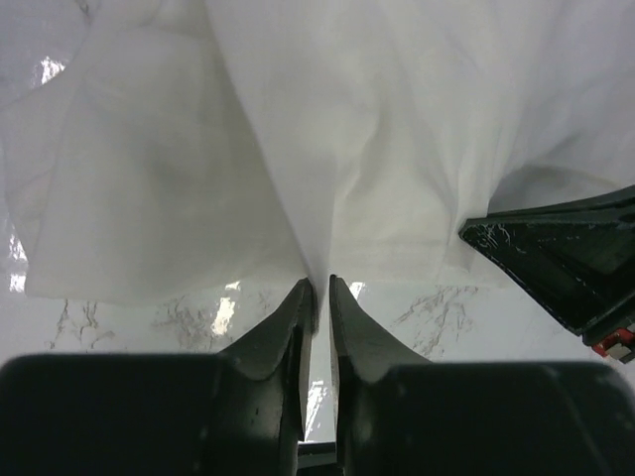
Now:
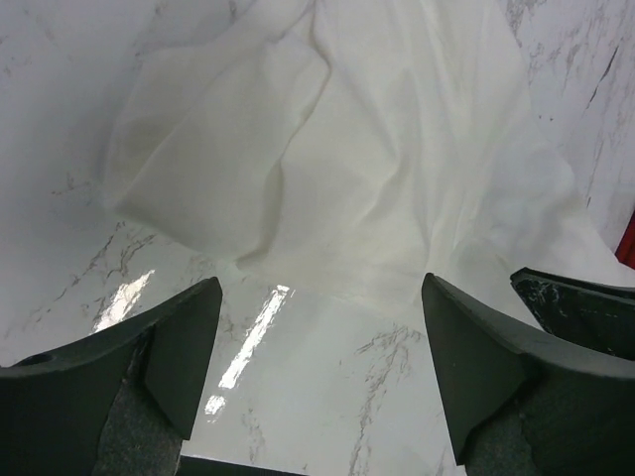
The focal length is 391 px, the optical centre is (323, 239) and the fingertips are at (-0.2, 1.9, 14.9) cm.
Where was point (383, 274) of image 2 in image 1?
[395, 248]
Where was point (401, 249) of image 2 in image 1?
[410, 218]
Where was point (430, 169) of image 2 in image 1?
[430, 105]
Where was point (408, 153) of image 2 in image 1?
[387, 98]
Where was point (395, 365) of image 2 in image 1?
[449, 324]
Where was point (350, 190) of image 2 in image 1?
[316, 175]
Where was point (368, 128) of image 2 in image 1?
[314, 91]
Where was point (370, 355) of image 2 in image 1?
[413, 322]
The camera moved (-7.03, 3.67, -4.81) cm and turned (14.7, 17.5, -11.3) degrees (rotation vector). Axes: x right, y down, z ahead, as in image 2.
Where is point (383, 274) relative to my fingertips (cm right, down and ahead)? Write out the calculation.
Same point in image 1: (395, 248)
Lens distortion: small
Corrected for the turn = (395, 248) rotated by (-14.7, -17.5, 11.3) degrees = (262, 353)
Parallax in x = 262 − 383 = -121 px
Pixels from centre = 262 − 323 = -61 px
Depth = (focal length × move right − pixels from centre × move ahead) ÷ parallax = (391 × (-7.03) − (-61) × (-4.81)) ÷ (-121) = (-2748.73 − 293.41) ÷ (-121) = -3042.14 ÷ (-121) = 25.1 cm
Right of the camera = (x − centre x) × depth ÷ focal length = (383 − 323) × 25.1 ÷ 391 = 3.9 cm
Down from the camera = (y − centre y) × depth ÷ focal length = (274 − 239) × 25.1 ÷ 391 = 2.2 cm
Offset = (right, down, depth) − fingertips = (3.9, 2.2, 25.1) − (-0.2, 1.9, 14.9) = (4.1, 0.3, 10.2) cm
Between the fingers? no
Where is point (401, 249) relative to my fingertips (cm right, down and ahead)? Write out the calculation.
Same point in image 1: (410, 218)
Lens distortion: small
Corrected for the turn = (410, 218) rotated by (-14.7, -17.5, 11.3) degrees = (282, 325)
Parallax in x = 282 − 401 = -119 px
Pixels from centre = 282 − 323 = -41 px
Depth = (focal length × move right − pixels from centre × move ahead) ÷ parallax = (391 × (-7.03) − (-41) × (-4.81)) ÷ (-119) = (-2748.73 − 197.21) ÷ (-119) = -2945.94 ÷ (-119) = 24.8 cm
Right of the camera = (x − centre x) × depth ÷ focal length = (401 − 323) × 24.8 ÷ 391 = 4.9 cm
Down from the camera = (y − centre y) × depth ÷ focal length = (249 − 239) × 24.8 ÷ 391 = 0.6 cm
Offset = (right, down, depth) − fingertips = (4.9, 0.6, 24.8) − (-0.2, 1.9, 14.9) = (5.1, -1.3, 9.9) cm
Between the fingers? no
